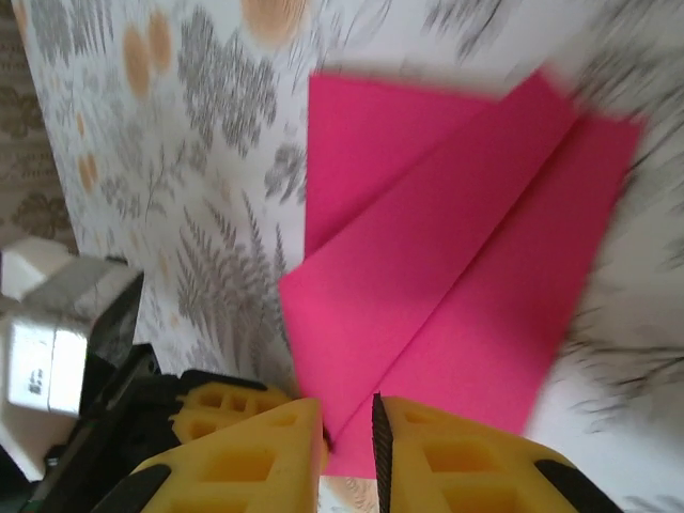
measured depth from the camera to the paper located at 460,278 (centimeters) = 11.1
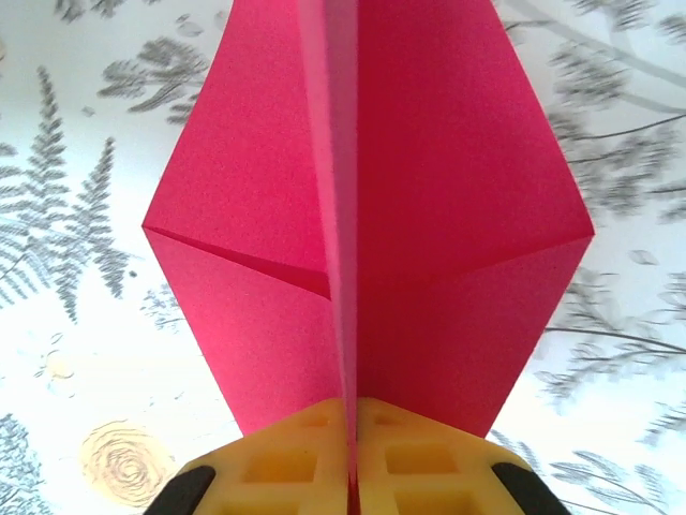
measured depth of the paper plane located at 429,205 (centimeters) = 8.8
